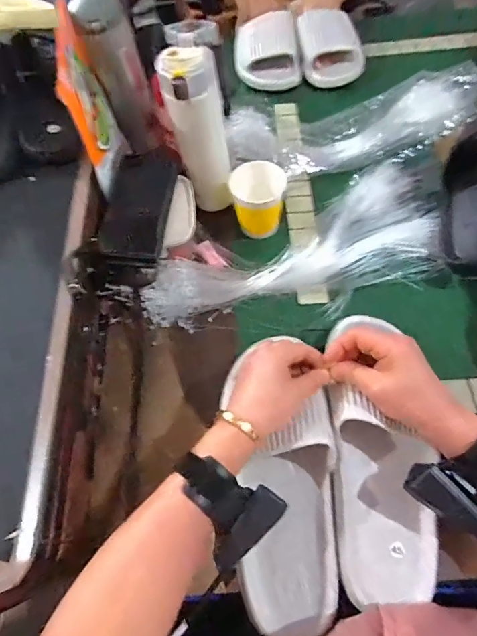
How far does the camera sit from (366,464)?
0.44 meters

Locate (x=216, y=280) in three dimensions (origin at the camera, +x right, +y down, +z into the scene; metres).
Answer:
(-0.029, -0.049, 0.554)

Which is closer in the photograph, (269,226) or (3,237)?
(3,237)

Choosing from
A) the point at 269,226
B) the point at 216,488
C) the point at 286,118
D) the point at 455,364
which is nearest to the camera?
the point at 216,488

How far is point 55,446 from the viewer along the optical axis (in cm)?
39.3

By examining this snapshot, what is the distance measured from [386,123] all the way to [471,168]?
191mm

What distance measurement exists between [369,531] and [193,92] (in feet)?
1.58

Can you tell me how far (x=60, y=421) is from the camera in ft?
1.33

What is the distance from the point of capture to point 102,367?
52.6cm

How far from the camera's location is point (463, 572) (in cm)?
40.5

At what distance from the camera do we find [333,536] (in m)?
0.40

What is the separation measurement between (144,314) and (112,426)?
0.14 meters

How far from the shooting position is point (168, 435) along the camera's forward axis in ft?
1.57

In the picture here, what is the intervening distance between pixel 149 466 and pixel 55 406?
12.5 centimetres

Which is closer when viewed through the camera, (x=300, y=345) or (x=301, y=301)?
(x=300, y=345)

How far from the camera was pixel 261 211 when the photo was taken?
22.38 inches

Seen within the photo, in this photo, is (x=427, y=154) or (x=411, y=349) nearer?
(x=411, y=349)

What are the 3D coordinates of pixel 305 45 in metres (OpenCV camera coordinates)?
(0.116, -0.471, 0.731)

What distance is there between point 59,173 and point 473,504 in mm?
573

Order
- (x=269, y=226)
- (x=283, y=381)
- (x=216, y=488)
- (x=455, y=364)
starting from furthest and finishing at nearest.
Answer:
(x=269, y=226) → (x=455, y=364) → (x=283, y=381) → (x=216, y=488)

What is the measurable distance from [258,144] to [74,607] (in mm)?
619

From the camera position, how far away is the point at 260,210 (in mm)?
566

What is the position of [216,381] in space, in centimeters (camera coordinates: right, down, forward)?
(-2.7, 7.9, 52.3)
